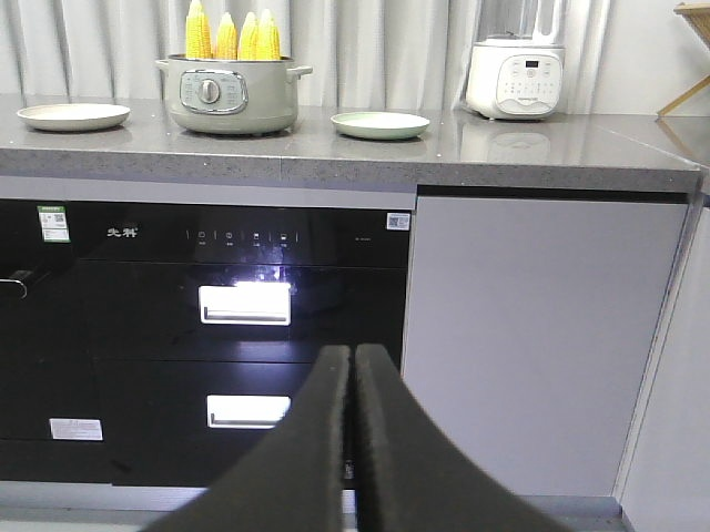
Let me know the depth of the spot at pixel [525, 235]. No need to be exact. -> 95 centimetres
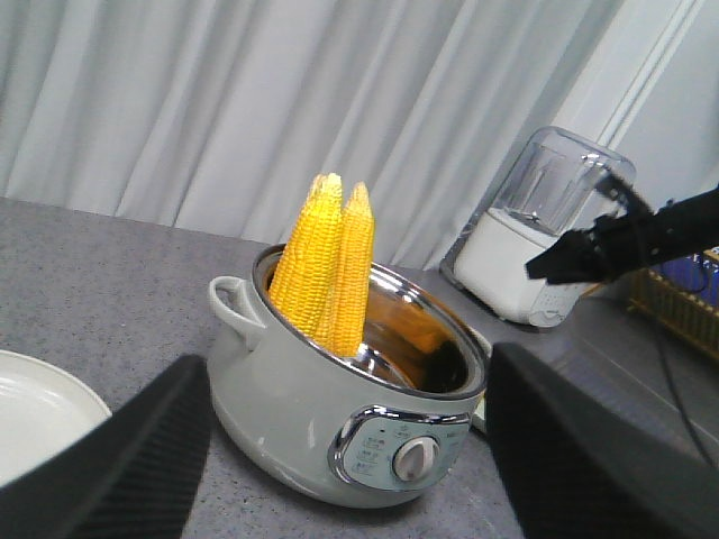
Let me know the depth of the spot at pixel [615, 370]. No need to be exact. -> 109 centimetres
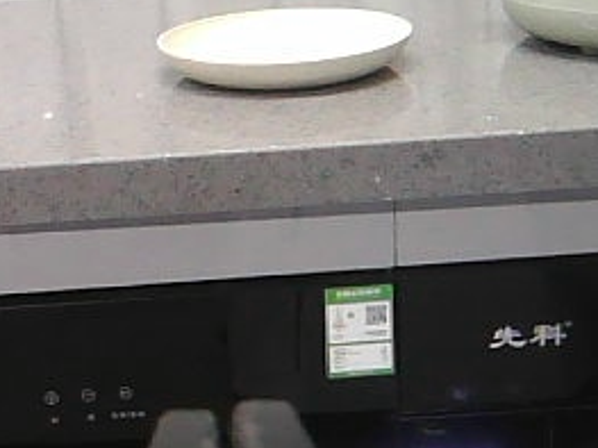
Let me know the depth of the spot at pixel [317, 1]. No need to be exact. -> 116 centimetres
